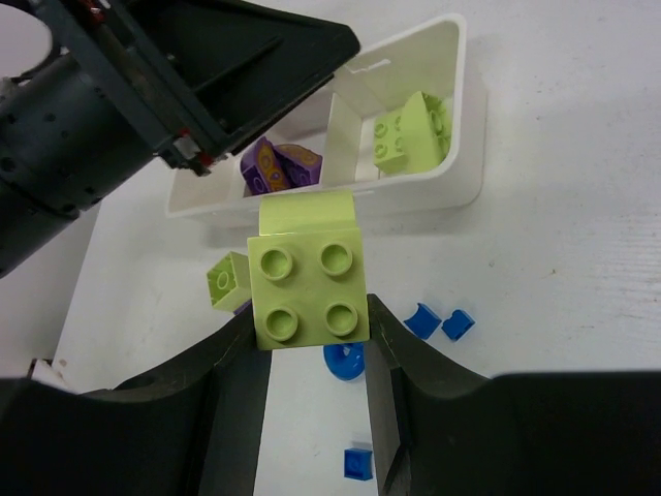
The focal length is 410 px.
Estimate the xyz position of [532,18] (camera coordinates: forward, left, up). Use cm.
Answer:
(25.6, -12.7, 14.8)

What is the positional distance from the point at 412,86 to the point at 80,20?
20.1 cm

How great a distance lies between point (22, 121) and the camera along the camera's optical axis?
0.16 m

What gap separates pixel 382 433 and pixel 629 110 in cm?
21.7

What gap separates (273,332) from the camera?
0.12 m

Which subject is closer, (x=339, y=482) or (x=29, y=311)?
(x=339, y=482)

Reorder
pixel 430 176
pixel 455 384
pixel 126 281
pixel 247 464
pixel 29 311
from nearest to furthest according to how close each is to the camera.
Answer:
pixel 455 384 < pixel 247 464 < pixel 430 176 < pixel 126 281 < pixel 29 311

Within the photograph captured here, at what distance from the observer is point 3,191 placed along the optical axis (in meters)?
0.17

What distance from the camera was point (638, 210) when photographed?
0.20 meters

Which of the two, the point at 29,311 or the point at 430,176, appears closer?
the point at 430,176

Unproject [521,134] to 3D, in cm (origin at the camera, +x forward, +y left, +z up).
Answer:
(24.2, -11.3, 6.9)

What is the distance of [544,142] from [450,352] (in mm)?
133

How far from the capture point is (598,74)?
22.2 cm

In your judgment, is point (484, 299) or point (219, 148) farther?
point (484, 299)

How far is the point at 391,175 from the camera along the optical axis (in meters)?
0.29

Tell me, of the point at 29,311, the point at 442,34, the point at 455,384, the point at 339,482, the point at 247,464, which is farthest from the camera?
the point at 29,311

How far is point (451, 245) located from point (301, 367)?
0.474 ft

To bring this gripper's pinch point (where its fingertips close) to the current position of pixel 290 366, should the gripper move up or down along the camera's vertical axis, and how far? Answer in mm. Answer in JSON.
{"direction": "down", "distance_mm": 70}

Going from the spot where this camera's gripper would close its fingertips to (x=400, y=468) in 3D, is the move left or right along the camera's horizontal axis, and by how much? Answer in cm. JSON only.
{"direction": "right", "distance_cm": 1.7}

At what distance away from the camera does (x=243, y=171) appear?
13.11 inches

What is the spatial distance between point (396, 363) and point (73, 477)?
0.196ft

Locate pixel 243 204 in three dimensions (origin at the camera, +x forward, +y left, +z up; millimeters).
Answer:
(300, 66, 34)

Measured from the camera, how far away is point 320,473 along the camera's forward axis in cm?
27.3

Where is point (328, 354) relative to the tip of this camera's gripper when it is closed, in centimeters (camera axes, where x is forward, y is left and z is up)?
(13.4, -0.3, -5.3)

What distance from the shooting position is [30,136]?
0.16 metres

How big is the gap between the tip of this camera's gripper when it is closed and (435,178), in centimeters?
9.8

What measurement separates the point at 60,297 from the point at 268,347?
74.9cm
